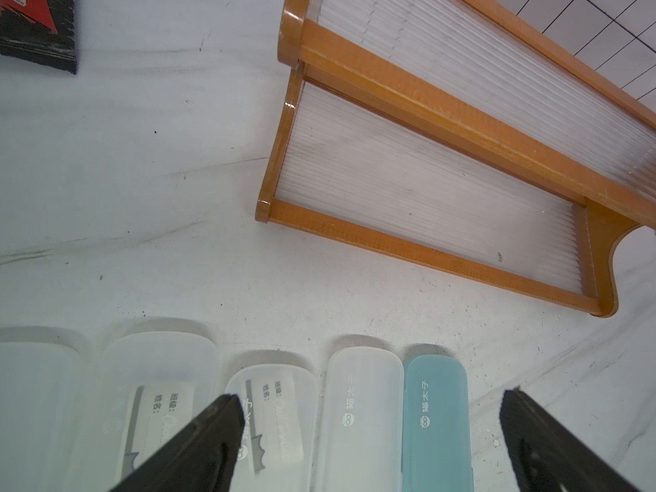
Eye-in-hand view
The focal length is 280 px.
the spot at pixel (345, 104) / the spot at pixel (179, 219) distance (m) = 0.218
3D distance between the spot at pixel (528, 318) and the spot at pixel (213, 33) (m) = 0.500
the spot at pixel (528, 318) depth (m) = 0.341
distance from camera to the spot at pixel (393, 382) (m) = 0.257
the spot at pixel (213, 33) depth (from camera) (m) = 0.320
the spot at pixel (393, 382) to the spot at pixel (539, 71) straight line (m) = 0.299
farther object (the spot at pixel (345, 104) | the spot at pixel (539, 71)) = spot at pixel (345, 104)
